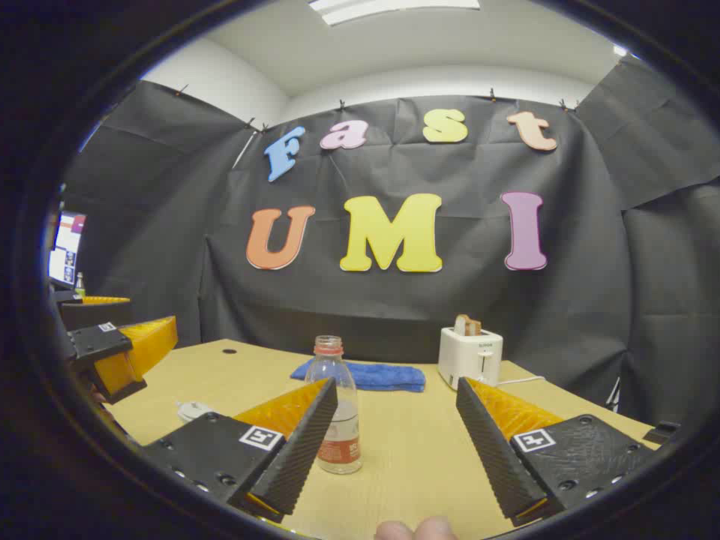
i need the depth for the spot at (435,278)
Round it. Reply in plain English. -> 30 in, roughly.
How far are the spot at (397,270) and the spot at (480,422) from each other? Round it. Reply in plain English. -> roughly 29 in
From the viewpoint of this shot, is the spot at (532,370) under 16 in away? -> Nope.
